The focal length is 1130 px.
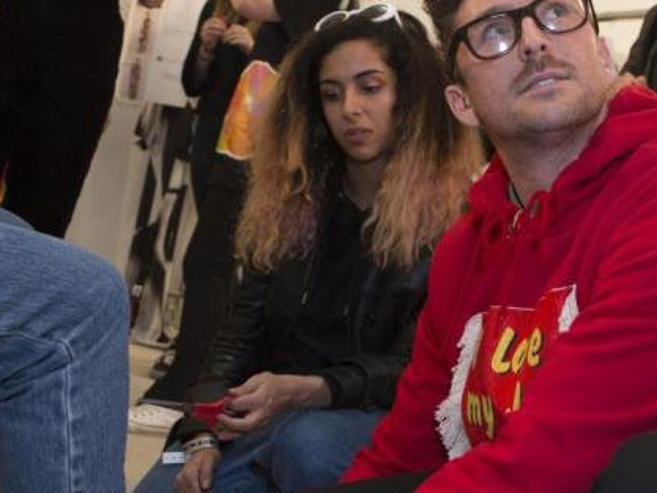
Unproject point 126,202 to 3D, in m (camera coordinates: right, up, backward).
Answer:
(-0.89, 0.19, -4.98)

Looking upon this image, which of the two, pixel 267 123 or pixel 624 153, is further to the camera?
pixel 267 123

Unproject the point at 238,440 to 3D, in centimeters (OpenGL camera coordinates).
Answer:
(-15, -33, -189)

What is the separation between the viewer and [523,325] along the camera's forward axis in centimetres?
125

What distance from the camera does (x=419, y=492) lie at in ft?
3.35

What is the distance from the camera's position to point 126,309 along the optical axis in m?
1.06

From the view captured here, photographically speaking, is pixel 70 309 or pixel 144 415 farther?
pixel 144 415

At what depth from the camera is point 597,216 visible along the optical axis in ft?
3.92

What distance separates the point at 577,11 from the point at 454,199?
63 centimetres

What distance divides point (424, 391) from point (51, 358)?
0.60 m

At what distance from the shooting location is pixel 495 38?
54.0 inches

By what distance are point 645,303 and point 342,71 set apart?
111cm

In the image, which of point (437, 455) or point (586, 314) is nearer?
point (586, 314)

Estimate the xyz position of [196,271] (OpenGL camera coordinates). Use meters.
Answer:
(-0.36, -0.07, -3.08)

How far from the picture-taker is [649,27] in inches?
101

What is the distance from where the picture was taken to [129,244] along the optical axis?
15.7ft

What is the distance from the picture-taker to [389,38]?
2.04 m

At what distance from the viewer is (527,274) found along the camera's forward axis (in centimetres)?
131

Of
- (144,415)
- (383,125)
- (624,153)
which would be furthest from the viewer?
(144,415)

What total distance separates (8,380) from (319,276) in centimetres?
108

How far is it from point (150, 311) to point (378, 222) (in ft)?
8.92

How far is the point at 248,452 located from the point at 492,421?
71cm

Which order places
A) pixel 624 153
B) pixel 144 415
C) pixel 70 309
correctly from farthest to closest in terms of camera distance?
pixel 144 415
pixel 624 153
pixel 70 309
